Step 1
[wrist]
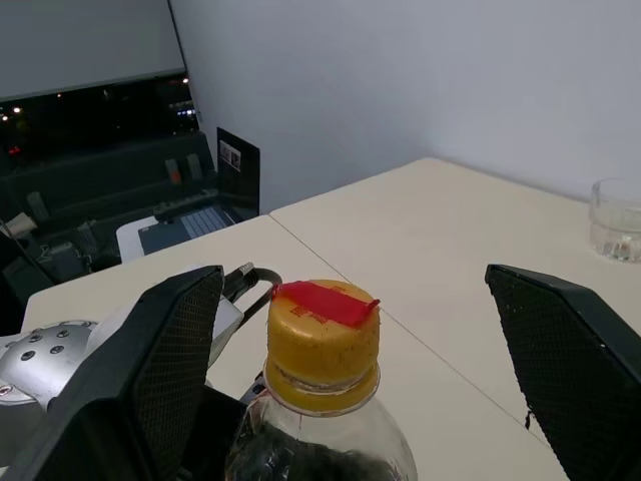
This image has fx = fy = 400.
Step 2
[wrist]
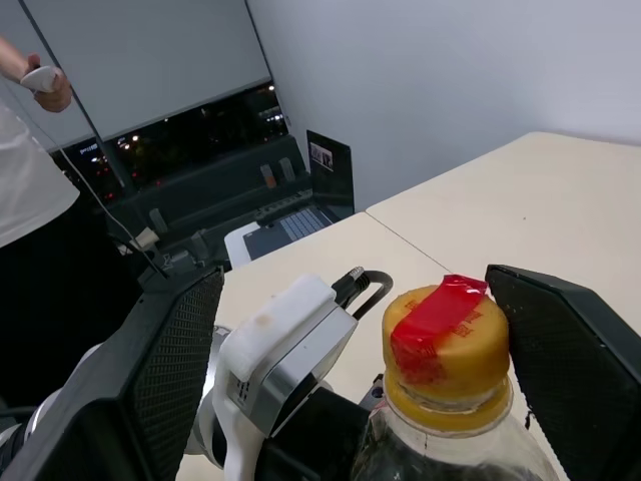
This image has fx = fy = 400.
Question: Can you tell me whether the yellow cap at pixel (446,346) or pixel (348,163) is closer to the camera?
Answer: The yellow cap at pixel (446,346).

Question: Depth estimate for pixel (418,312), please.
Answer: 8.9 cm.

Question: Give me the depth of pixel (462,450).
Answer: 8.7 cm.

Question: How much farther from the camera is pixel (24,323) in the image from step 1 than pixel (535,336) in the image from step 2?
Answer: 43.5 cm.

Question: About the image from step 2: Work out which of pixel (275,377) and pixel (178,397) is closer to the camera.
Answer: Pixel (178,397).

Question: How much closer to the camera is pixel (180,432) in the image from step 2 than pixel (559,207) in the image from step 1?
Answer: 50.6 cm.

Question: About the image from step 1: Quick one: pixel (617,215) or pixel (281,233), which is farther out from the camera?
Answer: Pixel (281,233).

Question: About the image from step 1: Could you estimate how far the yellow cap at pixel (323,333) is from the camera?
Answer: 8.3 cm.

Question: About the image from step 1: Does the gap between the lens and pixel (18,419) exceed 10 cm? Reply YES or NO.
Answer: YES.

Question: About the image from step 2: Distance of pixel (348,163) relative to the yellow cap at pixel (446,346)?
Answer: 79.9 cm.

